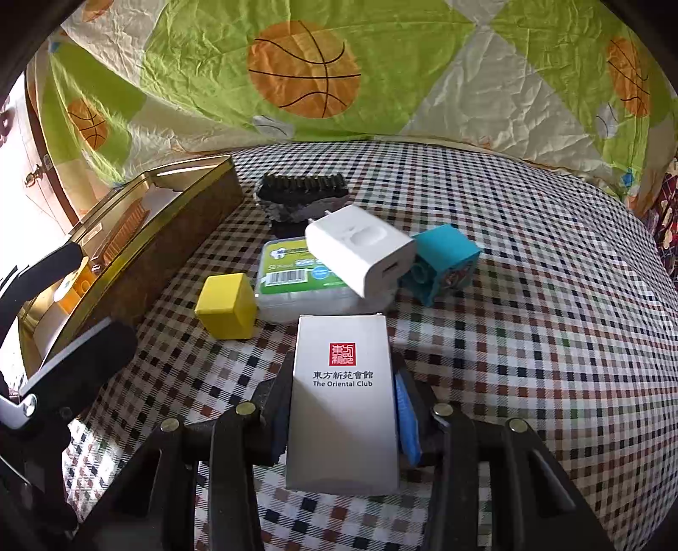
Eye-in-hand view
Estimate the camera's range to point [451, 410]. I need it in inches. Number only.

2.9

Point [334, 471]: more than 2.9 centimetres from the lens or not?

yes

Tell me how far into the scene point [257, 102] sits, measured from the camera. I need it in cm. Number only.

28.9

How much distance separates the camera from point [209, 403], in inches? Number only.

4.6

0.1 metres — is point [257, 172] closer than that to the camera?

no

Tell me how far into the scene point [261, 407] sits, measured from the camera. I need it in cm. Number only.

7.7

